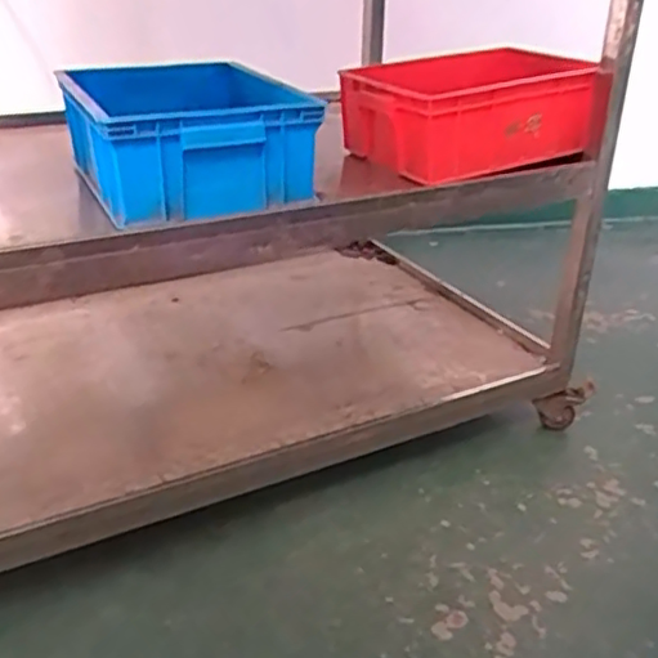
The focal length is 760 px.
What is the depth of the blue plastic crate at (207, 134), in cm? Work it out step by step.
Edge pixels: (70, 136), (326, 111)
True size ≈ 39.0 cm
Size in pixels = √((326 - 70)² + (136 - 111)²) = 257 px
Distance = focal length × true size / size in pixels = 760 × 39.0 / 257 = 115.3 cm
